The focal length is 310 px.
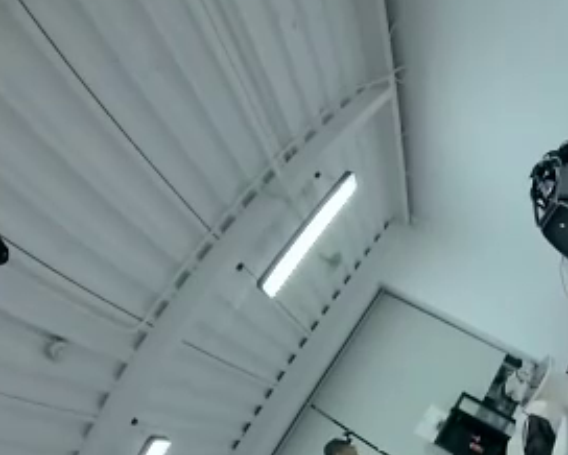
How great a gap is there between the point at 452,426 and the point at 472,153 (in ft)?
8.125

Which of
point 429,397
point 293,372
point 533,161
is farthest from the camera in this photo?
point 293,372

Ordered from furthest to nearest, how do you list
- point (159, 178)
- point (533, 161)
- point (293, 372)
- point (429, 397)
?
point (293, 372), point (429, 397), point (533, 161), point (159, 178)

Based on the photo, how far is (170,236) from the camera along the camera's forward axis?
1.889 meters

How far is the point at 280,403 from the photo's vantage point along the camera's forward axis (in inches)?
119.34

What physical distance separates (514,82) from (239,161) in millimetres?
1932

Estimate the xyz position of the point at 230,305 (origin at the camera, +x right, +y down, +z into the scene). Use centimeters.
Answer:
(-40.6, 55.8, 236.7)

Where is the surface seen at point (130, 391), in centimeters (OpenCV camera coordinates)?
(-96.5, 88.4, 173.1)

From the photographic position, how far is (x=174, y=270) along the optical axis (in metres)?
1.961

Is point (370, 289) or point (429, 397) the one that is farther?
point (370, 289)

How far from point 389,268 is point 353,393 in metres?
1.525

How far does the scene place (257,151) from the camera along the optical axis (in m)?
2.146

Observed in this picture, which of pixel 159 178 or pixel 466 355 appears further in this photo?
pixel 466 355

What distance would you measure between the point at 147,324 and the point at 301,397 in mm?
1903

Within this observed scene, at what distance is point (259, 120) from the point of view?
2064 millimetres

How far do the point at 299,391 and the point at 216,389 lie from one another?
100.2cm

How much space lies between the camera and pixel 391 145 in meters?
3.064

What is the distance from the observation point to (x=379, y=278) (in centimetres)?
353.9

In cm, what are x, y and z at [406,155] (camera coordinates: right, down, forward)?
(121.2, -79.9, 321.8)

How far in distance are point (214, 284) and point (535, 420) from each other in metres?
2.317

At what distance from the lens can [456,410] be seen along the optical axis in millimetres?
2045

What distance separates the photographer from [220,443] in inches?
105.12

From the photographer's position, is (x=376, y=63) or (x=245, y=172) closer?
(x=245, y=172)
